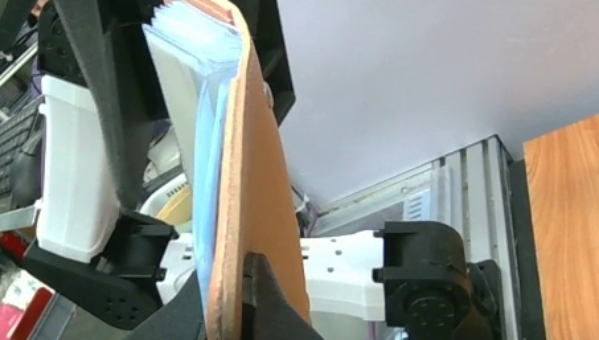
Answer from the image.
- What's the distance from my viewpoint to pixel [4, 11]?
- 64.1 centimetres
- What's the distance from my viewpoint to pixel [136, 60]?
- 24.8 centimetres
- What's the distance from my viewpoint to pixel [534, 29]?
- 64.9 centimetres
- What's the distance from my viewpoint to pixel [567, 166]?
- 63.0 centimetres
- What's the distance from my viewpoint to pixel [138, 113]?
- 23.9 centimetres
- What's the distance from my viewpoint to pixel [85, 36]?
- 22.0 centimetres
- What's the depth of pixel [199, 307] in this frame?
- 10.1 centimetres
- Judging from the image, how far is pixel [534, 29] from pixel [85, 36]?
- 55.8 centimetres
